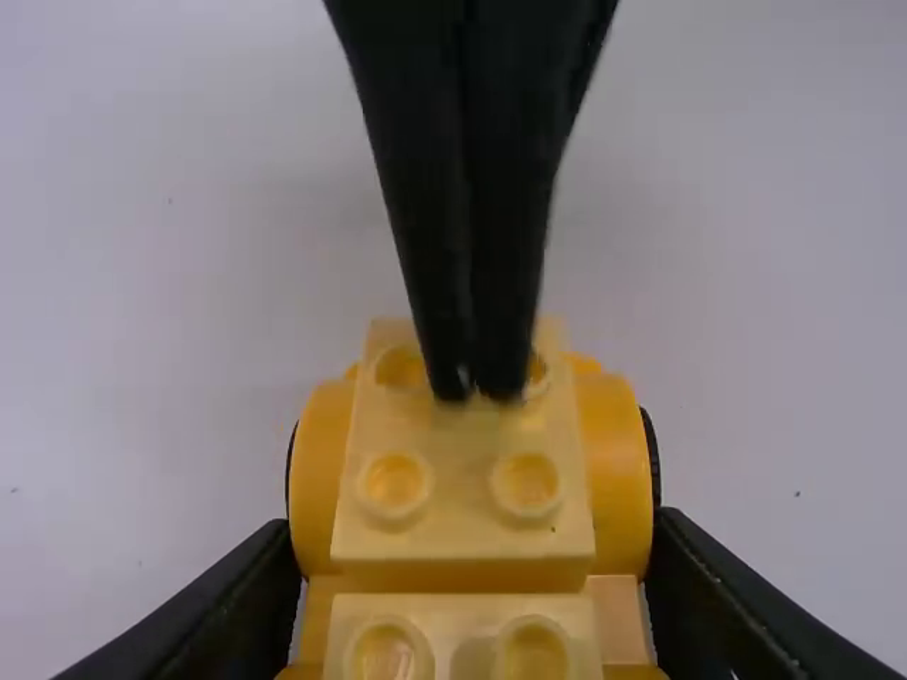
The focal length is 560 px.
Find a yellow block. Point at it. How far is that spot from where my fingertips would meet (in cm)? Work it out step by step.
Where the fingertips would meet: at (468, 546), depth ≈ 9.5 cm
Yellow block: at (464, 496), depth ≈ 6.6 cm
Ahead = object depth - fingertip depth = 6.6 - 9.5 = -2.9 cm
Right of the fingertips ≈ -0.1 cm
Down from the fingertips ≈ -1.6 cm
Straight-line distance = sqrt(ahead^2 + right^2 + down^2) = sqrt((-2.9)^2 + (-0.1)^2 + (-1.6)^2) = 3.3 cm
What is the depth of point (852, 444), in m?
0.116
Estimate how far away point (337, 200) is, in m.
0.169
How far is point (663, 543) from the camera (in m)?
0.081
